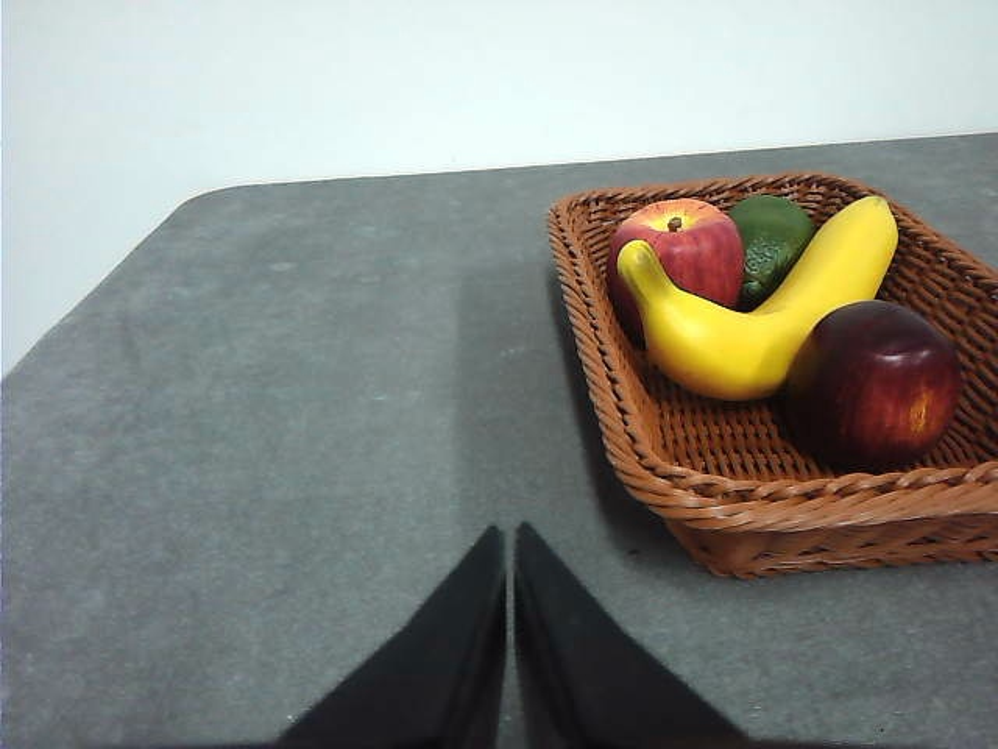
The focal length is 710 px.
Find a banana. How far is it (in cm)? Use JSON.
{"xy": [725, 354], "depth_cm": 29.6}
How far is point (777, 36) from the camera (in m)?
0.65
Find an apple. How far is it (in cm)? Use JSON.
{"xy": [875, 383], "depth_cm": 26.2}
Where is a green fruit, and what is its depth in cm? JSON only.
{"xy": [774, 225], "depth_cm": 38.7}
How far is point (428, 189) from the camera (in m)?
0.66
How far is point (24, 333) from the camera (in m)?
0.76
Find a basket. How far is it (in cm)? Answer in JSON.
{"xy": [753, 507], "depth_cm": 20.7}
